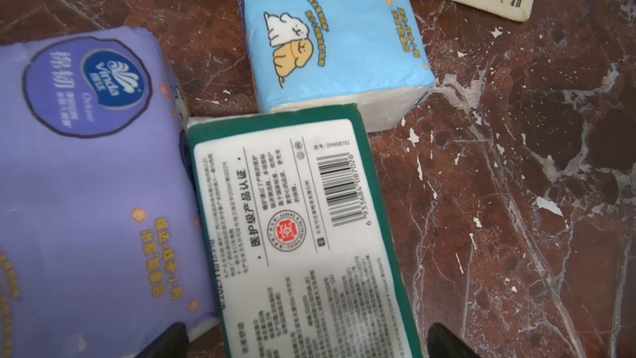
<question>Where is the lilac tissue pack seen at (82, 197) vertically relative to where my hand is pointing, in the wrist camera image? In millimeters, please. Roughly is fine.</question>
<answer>up by 48</answer>
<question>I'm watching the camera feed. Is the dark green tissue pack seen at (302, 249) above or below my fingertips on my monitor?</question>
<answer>above</answer>
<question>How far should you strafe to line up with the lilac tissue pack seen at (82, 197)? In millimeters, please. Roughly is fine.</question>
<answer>left by 89</answer>
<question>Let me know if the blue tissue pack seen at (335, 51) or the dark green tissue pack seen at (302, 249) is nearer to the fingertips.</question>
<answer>dark green tissue pack</answer>
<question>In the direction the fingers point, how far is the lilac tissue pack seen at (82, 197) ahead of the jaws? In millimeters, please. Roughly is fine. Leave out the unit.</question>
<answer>21</answer>
